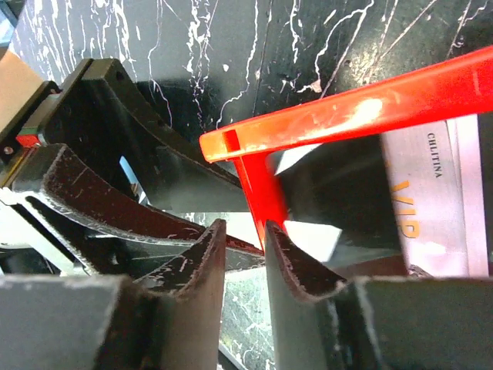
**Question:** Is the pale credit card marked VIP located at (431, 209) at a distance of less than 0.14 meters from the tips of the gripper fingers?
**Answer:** Yes

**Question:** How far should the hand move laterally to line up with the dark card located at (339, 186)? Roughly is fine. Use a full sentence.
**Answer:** The side offset from the fingertips to the dark card located at (339, 186) works out to 0.05 meters right.

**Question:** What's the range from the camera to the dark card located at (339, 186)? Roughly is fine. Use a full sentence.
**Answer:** Along the camera's viewing axis, the dark card located at (339, 186) is 0.16 meters out.

